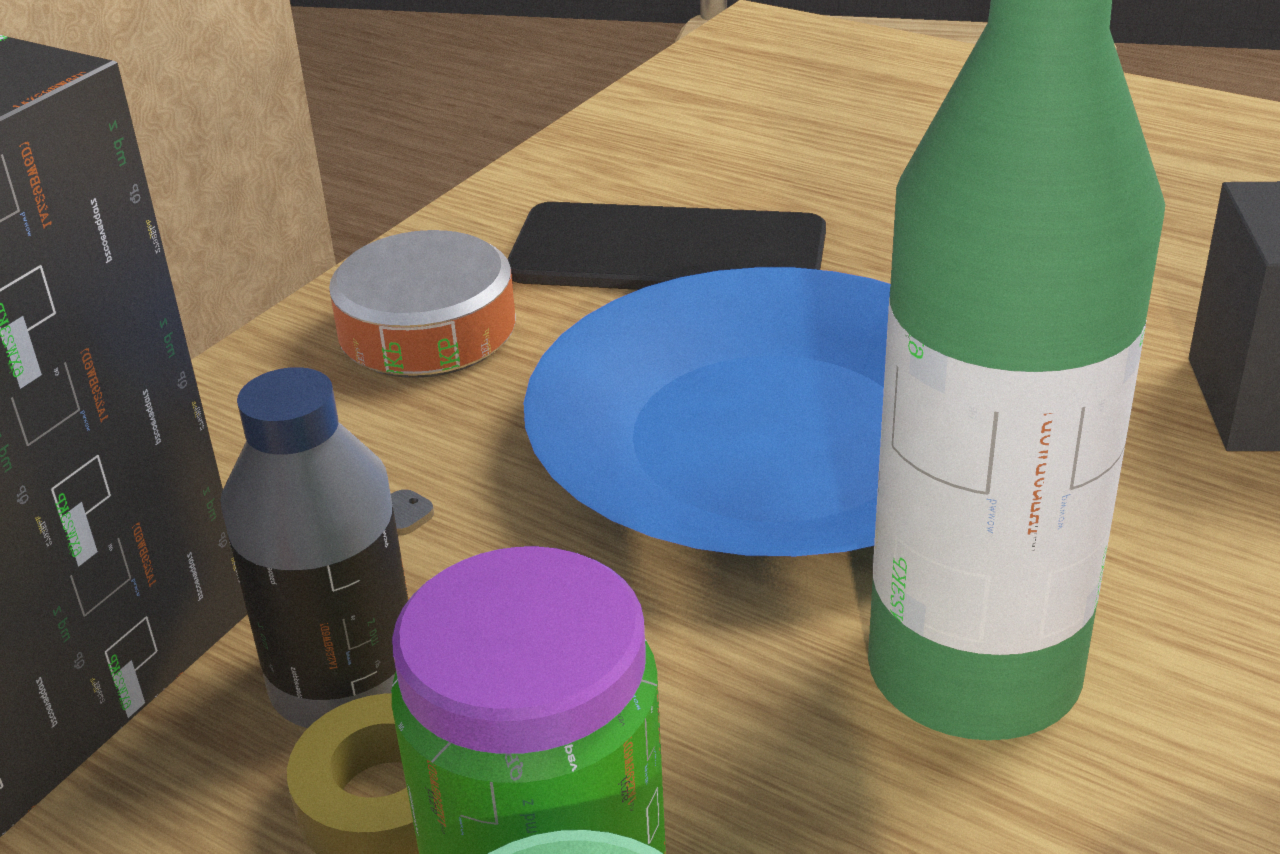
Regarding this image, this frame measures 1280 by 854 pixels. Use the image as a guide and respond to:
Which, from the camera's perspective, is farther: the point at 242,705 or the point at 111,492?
the point at 242,705

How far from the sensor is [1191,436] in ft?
2.19

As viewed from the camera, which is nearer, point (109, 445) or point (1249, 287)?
point (109, 445)

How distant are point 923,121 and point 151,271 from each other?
0.55 m

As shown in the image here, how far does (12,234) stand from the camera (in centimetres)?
45.6

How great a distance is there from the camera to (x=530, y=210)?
842mm

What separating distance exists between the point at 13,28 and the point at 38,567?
1.29m

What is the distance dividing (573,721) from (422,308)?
0.37 m

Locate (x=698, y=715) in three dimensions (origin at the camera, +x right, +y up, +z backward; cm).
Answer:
(2.0, -10.0, -54.9)

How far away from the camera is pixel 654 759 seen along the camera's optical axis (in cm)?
40.4

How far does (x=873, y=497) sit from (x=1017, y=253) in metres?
0.22

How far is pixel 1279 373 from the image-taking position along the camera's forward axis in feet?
2.08

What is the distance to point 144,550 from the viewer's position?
540 millimetres

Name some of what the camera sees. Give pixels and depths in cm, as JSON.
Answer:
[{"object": "plate", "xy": [723, 410], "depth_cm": 69.0}, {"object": "phone", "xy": [657, 243], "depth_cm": 80.5}]

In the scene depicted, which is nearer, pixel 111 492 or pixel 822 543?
pixel 111 492

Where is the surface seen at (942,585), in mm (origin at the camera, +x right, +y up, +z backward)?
(96, -50, -502)

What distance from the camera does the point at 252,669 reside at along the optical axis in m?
0.58

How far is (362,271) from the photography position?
2.428ft
